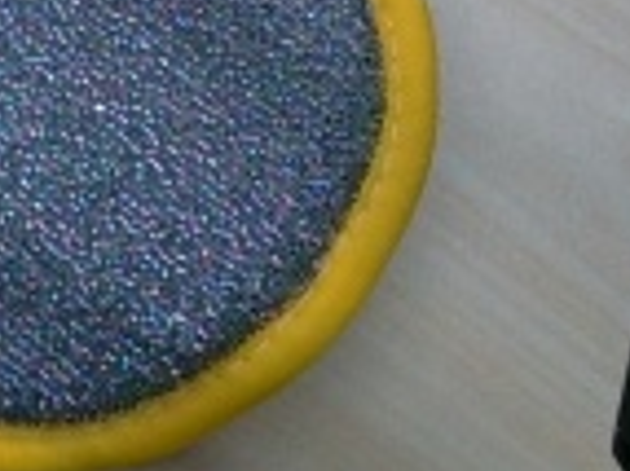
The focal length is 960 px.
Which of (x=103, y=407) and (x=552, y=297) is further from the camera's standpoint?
(x=552, y=297)

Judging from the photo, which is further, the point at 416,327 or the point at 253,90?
the point at 416,327

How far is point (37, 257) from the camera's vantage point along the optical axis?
0.447 ft

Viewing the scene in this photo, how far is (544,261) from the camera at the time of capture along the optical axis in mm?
179

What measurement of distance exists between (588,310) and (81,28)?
99 mm

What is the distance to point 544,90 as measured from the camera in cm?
18.0

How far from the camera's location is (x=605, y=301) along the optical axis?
0.593 feet

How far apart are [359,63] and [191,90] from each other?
0.084 feet

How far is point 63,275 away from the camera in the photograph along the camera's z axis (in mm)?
137

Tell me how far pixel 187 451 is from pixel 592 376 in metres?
0.070

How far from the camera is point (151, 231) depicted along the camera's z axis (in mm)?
140

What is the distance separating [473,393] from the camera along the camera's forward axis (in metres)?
0.174

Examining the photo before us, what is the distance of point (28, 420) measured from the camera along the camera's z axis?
138 millimetres

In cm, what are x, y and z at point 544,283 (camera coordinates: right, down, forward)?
(3.7, 0.8, 17.8)

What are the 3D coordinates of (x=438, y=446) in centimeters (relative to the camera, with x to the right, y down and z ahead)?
(1.9, 3.6, 17.2)

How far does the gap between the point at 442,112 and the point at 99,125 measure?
65 mm

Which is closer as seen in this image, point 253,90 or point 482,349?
point 253,90

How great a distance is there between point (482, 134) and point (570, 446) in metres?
0.055

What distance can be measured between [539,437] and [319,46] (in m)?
0.078

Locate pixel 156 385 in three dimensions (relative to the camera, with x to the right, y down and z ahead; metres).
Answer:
(-0.023, 0.022, 0.140)

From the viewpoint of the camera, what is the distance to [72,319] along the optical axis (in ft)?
0.450
